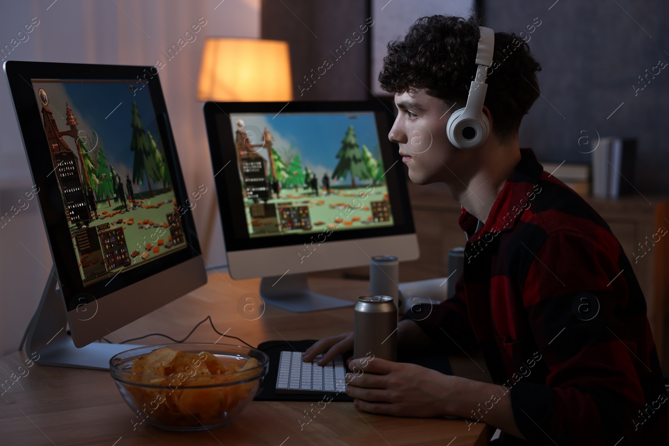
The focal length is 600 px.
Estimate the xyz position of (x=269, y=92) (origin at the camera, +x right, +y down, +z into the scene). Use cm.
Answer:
(-32, -64, 291)

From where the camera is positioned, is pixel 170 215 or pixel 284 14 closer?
pixel 170 215

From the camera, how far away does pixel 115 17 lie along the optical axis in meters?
2.56

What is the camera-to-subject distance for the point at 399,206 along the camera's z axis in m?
1.70

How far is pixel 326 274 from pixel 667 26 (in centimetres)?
181

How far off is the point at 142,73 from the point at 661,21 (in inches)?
90.5

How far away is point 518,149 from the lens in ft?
3.74

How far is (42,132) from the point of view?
944 mm

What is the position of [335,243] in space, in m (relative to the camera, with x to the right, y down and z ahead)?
(0.00, 0.05, 1.59)

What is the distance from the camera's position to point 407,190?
1.70 meters

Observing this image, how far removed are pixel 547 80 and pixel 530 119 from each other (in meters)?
0.20

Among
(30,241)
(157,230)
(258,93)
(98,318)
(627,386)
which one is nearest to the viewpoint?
(627,386)

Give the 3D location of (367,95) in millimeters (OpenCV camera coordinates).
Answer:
(200, -764, 3580)

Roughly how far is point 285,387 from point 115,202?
1.50ft

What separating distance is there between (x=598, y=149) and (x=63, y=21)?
7.35ft

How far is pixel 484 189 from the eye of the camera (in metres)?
1.11

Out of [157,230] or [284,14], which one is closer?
[157,230]

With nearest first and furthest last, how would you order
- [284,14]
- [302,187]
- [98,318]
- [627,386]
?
[627,386], [98,318], [302,187], [284,14]

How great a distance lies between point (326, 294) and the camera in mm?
1709

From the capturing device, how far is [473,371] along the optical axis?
3.63 ft

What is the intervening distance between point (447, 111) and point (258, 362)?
56cm

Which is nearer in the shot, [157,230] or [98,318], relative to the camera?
[98,318]

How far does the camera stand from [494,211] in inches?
40.6
